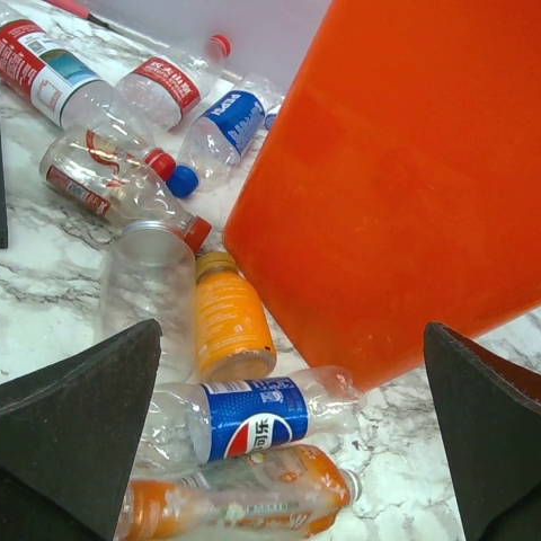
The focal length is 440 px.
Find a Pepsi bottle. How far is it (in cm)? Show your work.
Position in the image: (203, 423)
Edges: (243, 379), (251, 451)
Apparent size = √((251 - 243)² + (451 - 379)²) = 72 px
Real size ≈ 5.2 cm
Distance from the camera = focal length · real size / apparent size = 440 · 5.2 / 72 = 31.8 cm
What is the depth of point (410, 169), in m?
0.28
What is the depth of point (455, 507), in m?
0.43
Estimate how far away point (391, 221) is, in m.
0.31
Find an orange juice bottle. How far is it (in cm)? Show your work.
Position in the image: (236, 349)
Edges: (196, 317), (265, 317)
Apparent size = 265 - 196 = 69 px
Real size ≈ 5.6 cm
Distance from the camera = focal length · real size / apparent size = 440 · 5.6 / 69 = 35.7 cm
